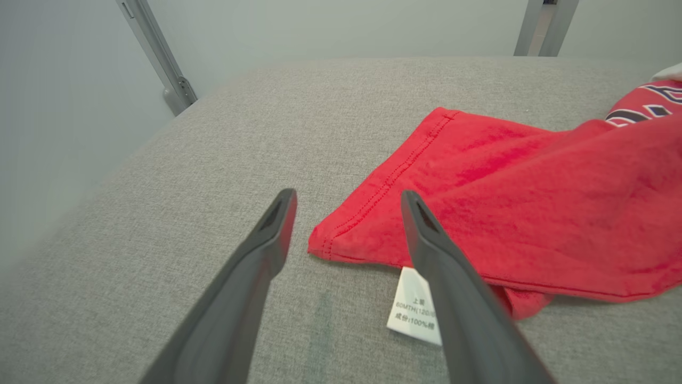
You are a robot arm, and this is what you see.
Q1. Say whether the care label @ (414, 306) sits closer to the lens than point (163, 54) does. Return a boolean.
A1. true

Q2. Tell me the distance from the viewpoint to point (606, 290). (in centimetres) Tell me briefly.
A2. About 11.7 centimetres.

Q3. the camera and point (438, 130) more than 10 centimetres apart? Return a boolean.
A3. true

Q4. Give me the range from the camera to point (165, 146). (in centimetres) Tell me briefly.
A4. I'd say 28.9 centimetres.

Q5. If I'm looking through this camera, how far away is point (459, 337)? (in centimetres) Tell me briefly.
A5. 6.1 centimetres, roughly.

Q6. Could you estimate how far point (543, 308) is from the camera? (in centimetres) Tell me briefly.
A6. 12.7 centimetres.

Q7. Find the distance between point (438, 53) and the camera. (in centimetres) Tell me briefly.
A7. Estimated at 63.9 centimetres.

